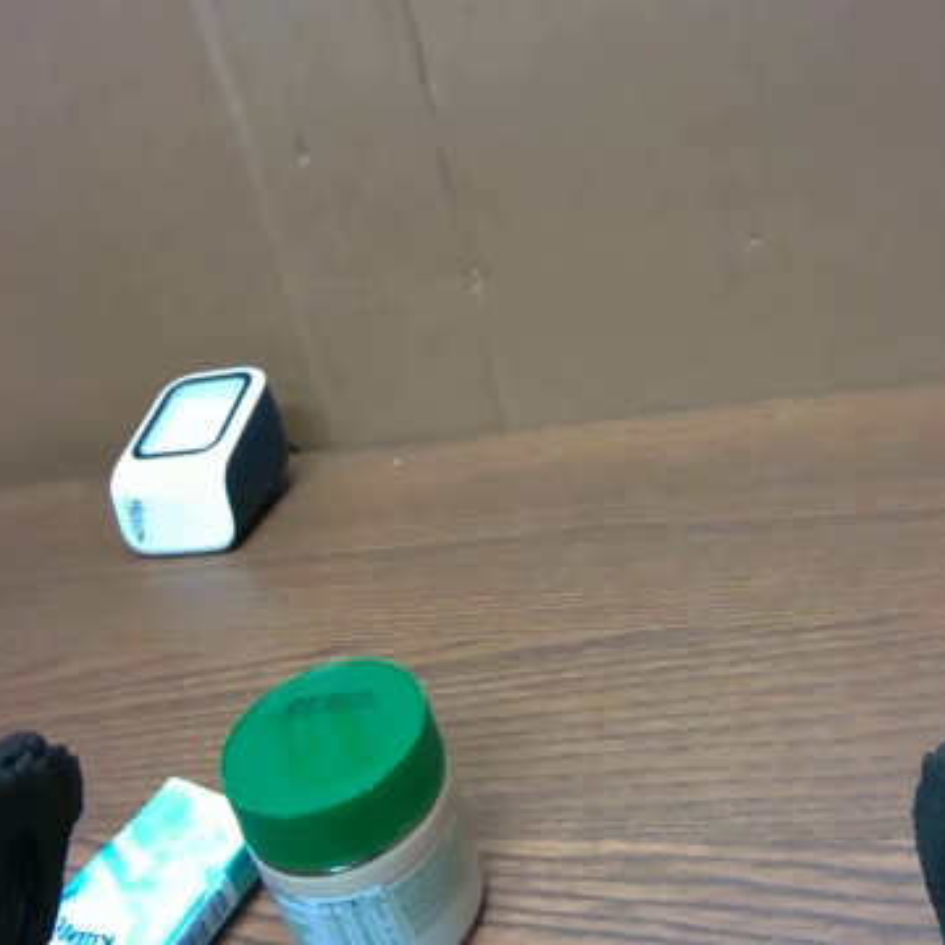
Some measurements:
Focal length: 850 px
required vertical gripper shift to the barcode label at (x=224, y=896), wrist frame ... 7.2 inches down
left or right from the fingertips to the barcode label at (x=224, y=896) ... Left
the barcode label at (x=224, y=896) distance from lens ... 11.5 inches
